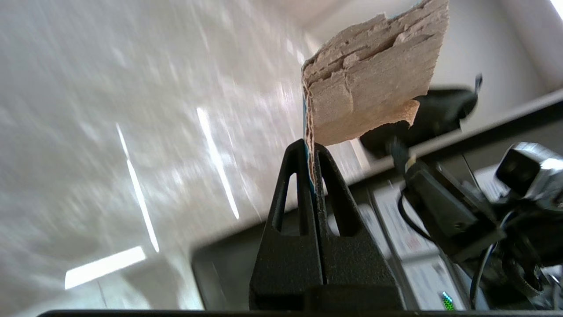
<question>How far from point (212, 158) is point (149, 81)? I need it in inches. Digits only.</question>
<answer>5.0</answer>
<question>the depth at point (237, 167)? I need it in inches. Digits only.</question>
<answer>16.8</answer>
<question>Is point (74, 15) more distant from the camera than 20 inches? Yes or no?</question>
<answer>No</answer>
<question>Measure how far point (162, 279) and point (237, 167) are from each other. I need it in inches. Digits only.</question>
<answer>7.7</answer>
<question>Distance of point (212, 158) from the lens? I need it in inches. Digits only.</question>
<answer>15.5</answer>
